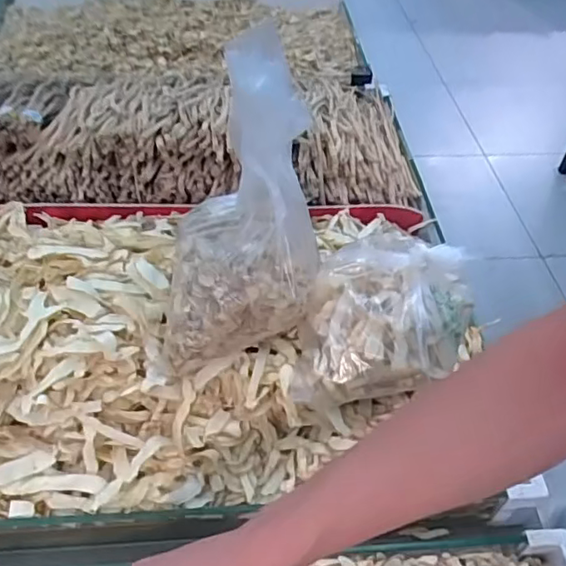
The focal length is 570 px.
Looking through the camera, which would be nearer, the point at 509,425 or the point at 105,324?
the point at 509,425

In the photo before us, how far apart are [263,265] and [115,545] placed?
11.87 inches

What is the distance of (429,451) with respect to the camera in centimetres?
34.7

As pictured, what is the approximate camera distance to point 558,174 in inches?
88.38

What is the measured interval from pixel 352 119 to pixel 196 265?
1.599 feet

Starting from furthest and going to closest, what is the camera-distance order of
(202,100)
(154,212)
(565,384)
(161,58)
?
1. (161,58)
2. (202,100)
3. (154,212)
4. (565,384)

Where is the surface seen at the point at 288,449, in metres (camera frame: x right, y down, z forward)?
(0.005, 0.157, 0.544)

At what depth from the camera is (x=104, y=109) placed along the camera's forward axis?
32.75 inches

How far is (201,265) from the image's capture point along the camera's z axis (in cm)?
49.5

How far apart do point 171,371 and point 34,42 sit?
87.2 cm

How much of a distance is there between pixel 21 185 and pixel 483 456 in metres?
0.67

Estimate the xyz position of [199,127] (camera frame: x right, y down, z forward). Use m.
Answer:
(-0.113, -0.209, 0.775)

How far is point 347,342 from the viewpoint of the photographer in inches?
19.72

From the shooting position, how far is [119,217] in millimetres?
737

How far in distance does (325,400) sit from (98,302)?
241 millimetres

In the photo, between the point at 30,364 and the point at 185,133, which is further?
the point at 185,133

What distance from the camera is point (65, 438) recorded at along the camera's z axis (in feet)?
1.72

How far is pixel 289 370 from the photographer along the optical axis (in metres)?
0.54

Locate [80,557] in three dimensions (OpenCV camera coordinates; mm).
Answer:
(-187, 254, 532)

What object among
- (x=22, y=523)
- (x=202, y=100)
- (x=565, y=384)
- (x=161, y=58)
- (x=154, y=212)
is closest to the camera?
(x=565, y=384)

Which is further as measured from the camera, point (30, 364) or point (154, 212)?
point (154, 212)

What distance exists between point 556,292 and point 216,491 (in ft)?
5.89

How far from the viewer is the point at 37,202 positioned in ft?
2.49
